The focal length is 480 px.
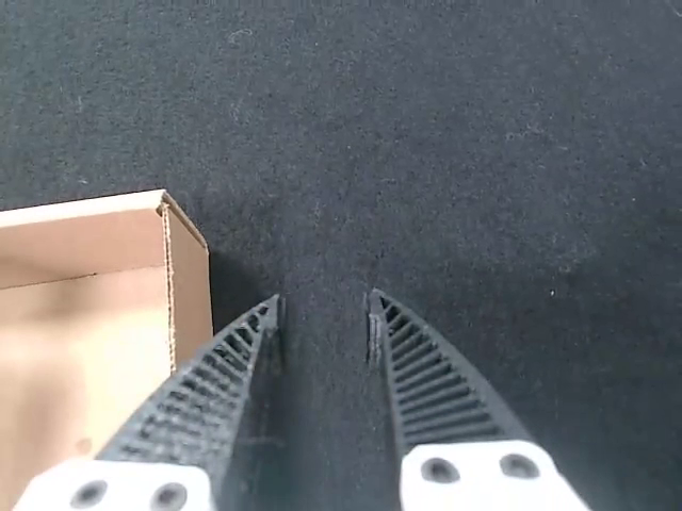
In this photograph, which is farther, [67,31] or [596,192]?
[67,31]

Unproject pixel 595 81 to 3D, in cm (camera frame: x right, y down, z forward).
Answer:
(12.8, -8.3, 23.8)

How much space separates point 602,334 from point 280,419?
13.2cm

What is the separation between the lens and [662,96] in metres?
0.232

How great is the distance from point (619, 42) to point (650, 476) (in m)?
0.203

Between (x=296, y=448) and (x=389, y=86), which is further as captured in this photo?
(x=389, y=86)

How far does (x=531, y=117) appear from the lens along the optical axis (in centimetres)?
23.4

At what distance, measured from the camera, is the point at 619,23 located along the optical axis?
0.249 meters

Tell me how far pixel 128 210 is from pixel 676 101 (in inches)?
9.81

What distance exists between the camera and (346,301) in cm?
20.7

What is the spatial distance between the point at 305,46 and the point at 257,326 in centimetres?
19.1

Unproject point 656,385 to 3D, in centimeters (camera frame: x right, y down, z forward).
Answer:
(12.3, 5.2, 18.5)

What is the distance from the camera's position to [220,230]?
0.736ft

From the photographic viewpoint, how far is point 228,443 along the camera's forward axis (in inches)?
3.34

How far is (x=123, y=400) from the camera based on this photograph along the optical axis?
0.194 meters

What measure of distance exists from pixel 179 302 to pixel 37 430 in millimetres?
95

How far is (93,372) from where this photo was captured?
7.85 inches

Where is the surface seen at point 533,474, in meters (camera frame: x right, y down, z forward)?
(0.032, 0.036, 0.079)

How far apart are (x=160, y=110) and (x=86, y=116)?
0.040 m

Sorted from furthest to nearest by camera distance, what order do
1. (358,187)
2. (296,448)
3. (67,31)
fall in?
1. (67,31)
2. (358,187)
3. (296,448)

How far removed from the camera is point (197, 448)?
8.4 cm

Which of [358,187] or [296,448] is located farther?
[358,187]

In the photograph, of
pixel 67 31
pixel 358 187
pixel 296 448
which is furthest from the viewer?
pixel 67 31
